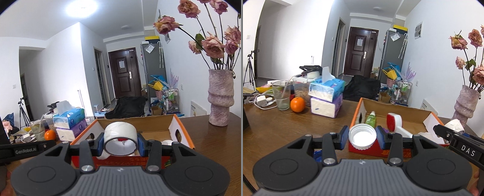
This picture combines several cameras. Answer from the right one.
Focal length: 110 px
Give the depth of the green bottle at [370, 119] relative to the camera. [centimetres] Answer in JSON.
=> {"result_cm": 39.3}
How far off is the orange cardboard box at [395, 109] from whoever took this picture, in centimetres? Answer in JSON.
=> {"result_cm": 46.5}
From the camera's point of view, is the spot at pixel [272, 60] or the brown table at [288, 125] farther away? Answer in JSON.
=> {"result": "spot at pixel [272, 60]"}
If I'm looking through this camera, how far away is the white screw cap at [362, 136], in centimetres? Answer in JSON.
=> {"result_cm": 14.4}
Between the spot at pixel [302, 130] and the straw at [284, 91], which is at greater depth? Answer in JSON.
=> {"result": "straw at [284, 91]"}
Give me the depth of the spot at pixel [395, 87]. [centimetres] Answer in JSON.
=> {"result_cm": 223.3}
